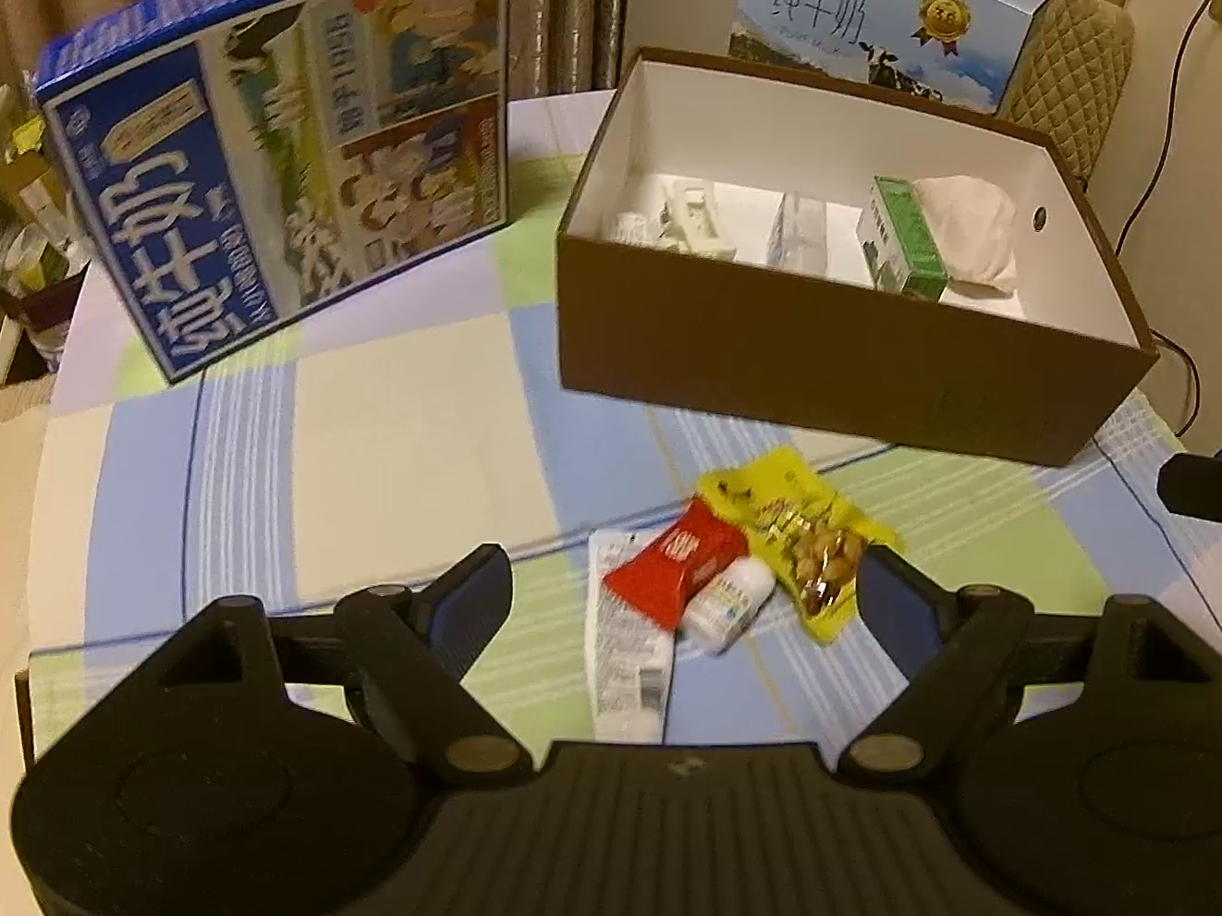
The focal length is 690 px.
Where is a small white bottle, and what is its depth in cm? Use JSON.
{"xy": [728, 600], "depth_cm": 31.5}
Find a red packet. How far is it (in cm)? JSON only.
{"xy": [676, 566], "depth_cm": 31.6}
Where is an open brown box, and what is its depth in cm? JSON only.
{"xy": [824, 348], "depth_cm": 35.8}
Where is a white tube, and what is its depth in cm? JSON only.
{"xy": [627, 649], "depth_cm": 30.6}
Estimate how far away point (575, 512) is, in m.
0.363
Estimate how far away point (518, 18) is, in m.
1.321
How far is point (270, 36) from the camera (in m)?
0.274
